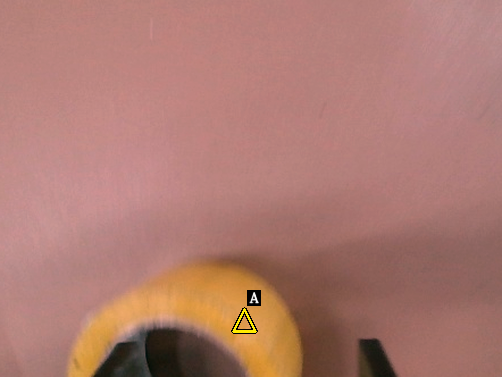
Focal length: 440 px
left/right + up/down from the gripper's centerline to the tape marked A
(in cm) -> Left 0.3 cm and up 0.5 cm.
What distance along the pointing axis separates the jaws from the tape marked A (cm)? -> About 1.7 cm.
